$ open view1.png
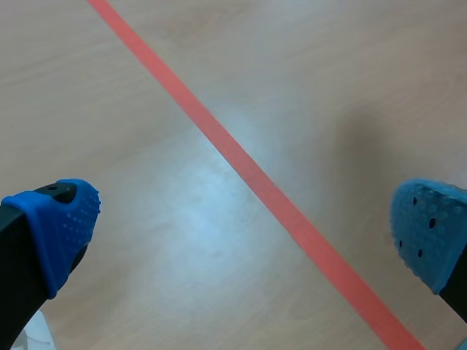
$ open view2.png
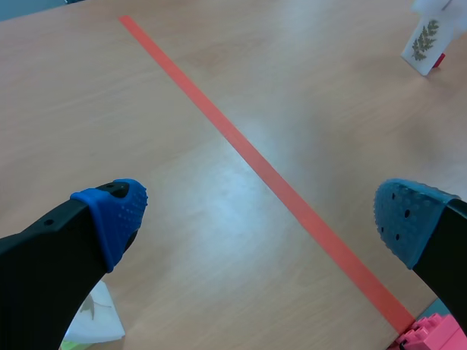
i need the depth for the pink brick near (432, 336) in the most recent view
It's roughly 0.205 meters from the lens.
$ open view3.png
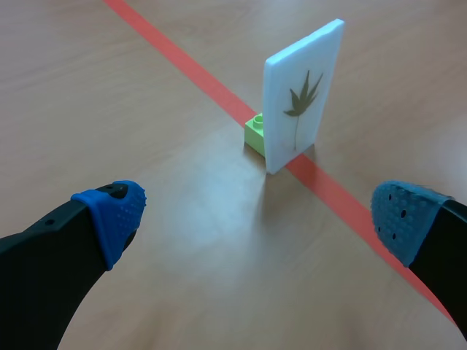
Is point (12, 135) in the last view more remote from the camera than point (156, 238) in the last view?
Yes
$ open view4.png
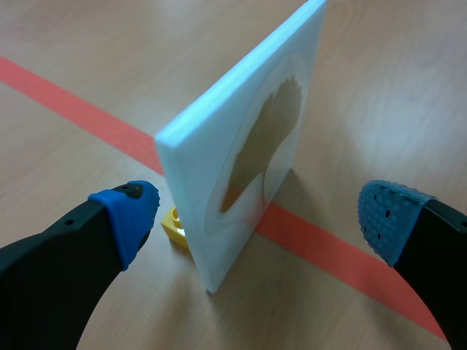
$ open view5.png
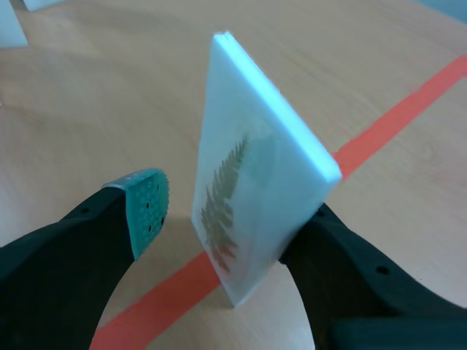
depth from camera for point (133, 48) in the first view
I'd estimate 0.405 meters.
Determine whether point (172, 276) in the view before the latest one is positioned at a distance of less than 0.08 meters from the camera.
No
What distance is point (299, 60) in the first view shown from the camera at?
0.405 meters, roughly.
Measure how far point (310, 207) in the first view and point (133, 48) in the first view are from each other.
About 0.253 meters, straight-line.
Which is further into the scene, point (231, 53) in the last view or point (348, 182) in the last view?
Point (348, 182) in the last view, by depth.
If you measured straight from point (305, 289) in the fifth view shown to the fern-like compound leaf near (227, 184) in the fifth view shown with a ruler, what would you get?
My estimate is 0.037 meters.
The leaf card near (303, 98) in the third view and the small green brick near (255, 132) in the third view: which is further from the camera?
Farther: the small green brick
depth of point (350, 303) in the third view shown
The camera is 0.159 meters from point (350, 303) in the third view shown.
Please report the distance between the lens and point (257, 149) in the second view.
I'd say 0.337 meters.
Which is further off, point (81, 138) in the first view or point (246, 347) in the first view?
That would be point (81, 138) in the first view.
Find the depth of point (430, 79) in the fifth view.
I'd estimate 0.308 meters.
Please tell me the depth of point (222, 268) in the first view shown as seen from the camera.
The camera is 0.273 meters from point (222, 268) in the first view shown.
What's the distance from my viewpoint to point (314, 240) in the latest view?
Point (314, 240) in the latest view sits about 0.071 meters away.
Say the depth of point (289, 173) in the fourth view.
I'd estimate 0.174 meters.
